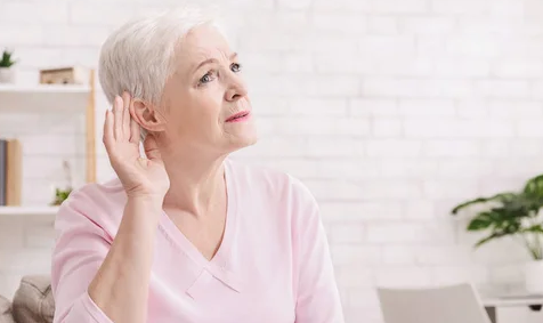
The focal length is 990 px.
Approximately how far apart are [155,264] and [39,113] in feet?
8.29

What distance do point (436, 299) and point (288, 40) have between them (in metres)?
1.43

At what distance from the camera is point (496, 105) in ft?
14.8

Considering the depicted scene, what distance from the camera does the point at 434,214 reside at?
174 inches

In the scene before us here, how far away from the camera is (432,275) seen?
4416mm

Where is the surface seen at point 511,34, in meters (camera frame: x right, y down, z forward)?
(1.11, -0.58, 4.57)

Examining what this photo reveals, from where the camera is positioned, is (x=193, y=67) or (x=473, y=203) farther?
(x=473, y=203)

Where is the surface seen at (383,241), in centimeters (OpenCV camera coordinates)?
(50, 35, 439)

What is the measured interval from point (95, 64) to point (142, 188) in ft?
8.60

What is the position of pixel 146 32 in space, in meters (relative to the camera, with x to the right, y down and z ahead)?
(-0.23, -0.23, 1.80)

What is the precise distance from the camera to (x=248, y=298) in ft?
5.85

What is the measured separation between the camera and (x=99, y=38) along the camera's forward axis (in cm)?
422

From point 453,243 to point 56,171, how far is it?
5.79 feet

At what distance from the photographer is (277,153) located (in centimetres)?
430

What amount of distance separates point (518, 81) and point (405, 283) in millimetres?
1071

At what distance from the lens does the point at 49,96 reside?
392 cm

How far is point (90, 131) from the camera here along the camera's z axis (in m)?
3.98

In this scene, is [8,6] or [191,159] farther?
[8,6]

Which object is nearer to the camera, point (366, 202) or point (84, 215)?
point (84, 215)

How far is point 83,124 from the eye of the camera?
417 centimetres

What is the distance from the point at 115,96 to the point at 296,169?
2485 mm
